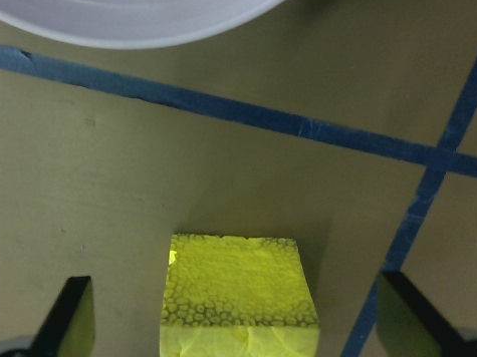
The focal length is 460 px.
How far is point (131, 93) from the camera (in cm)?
20.1
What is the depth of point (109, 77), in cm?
19.9
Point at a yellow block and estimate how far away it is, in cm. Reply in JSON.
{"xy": [238, 301], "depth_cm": 18.3}
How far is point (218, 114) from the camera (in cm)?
20.4
